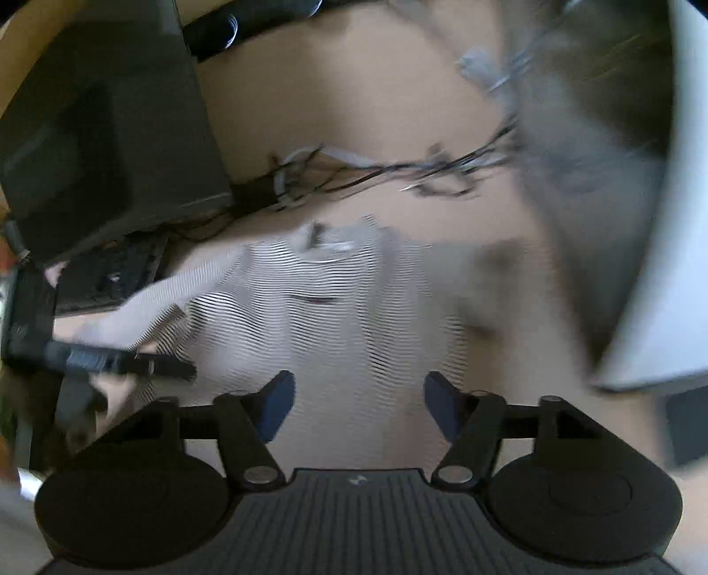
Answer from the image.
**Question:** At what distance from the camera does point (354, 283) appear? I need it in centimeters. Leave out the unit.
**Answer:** 32.1

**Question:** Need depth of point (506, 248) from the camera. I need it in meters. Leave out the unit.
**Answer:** 0.342

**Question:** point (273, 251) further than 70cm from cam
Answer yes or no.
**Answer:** no

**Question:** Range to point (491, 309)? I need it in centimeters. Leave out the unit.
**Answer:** 28.7

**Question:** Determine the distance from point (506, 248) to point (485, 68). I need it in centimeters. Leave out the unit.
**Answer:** 27.4

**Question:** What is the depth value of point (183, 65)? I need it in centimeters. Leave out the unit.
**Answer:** 26.4

